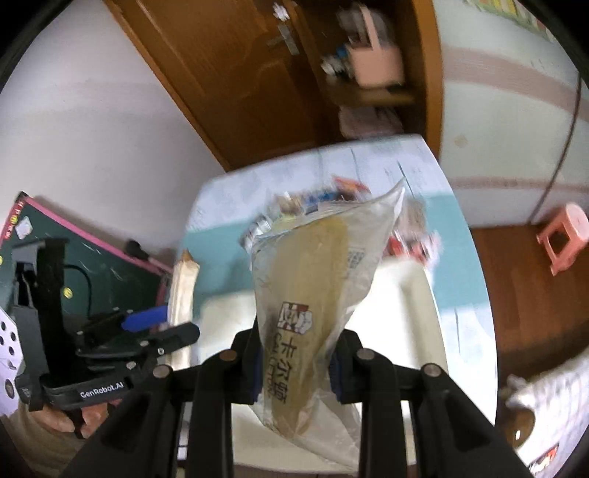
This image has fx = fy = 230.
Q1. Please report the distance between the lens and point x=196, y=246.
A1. 529 mm.

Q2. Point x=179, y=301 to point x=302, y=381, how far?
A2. 136 mm.

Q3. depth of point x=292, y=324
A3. 90 mm.

